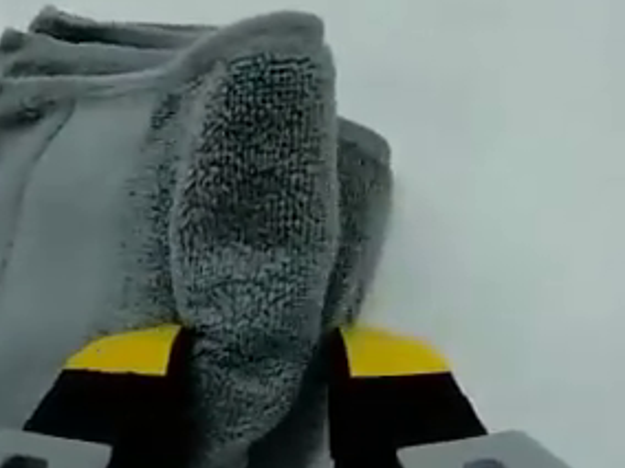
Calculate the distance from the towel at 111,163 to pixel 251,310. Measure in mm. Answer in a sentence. The towel at 111,163 and pixel 251,310 sit about 75 mm from each other.
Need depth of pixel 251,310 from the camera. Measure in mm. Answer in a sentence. The estimated depth of pixel 251,310 from the camera is 108 mm.
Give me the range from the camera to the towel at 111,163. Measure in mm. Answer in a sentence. The towel at 111,163 sits 144 mm from the camera.
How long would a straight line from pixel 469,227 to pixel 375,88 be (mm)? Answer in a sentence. A string stretched from pixel 469,227 to pixel 375,88 would measure 67 mm.
